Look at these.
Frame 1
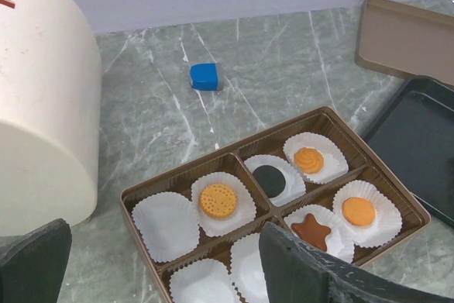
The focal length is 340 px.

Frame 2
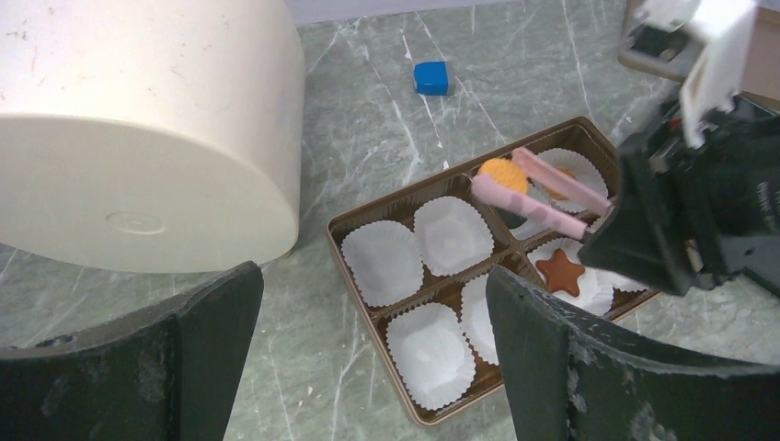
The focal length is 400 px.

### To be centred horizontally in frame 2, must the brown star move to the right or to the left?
left

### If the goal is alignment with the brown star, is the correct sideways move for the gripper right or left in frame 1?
right

